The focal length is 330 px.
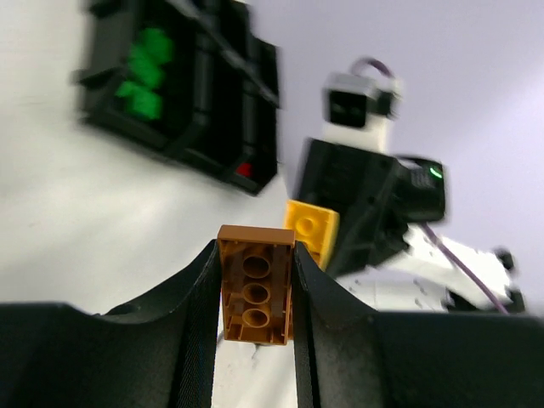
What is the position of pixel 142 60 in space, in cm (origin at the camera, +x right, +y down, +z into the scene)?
(-15.6, -17.6, 40.0)

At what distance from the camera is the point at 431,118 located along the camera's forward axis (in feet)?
2.334

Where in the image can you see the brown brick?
(254, 284)

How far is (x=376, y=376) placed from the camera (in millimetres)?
30

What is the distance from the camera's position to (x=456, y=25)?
636 millimetres

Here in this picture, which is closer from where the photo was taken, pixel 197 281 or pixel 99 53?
pixel 197 281

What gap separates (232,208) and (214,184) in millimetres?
63

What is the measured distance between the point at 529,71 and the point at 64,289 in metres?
0.816

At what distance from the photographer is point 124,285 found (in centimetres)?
37.4

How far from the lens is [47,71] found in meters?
0.312

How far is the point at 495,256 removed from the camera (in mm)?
492

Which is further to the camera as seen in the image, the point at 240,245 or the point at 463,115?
the point at 463,115

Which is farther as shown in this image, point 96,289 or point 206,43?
point 206,43

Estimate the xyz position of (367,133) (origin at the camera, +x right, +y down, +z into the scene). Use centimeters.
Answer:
(8.8, -6.6, 30.1)

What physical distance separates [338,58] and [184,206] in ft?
1.669

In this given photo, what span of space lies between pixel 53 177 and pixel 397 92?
1.055 ft

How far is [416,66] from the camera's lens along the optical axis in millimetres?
688

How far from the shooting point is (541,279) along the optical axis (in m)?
0.739

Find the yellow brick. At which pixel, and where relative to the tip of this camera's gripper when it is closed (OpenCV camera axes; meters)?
(313, 223), offset (0.038, -0.005, 0.100)
